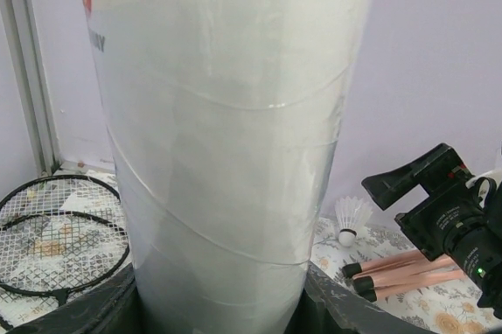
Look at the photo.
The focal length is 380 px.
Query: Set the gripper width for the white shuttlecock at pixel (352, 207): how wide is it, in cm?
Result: 5.3 cm
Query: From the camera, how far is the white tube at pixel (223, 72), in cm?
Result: 5.8 cm
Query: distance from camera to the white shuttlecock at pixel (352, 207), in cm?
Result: 62.6 cm
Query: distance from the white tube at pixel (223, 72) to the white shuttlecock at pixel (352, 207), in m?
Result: 0.603 m
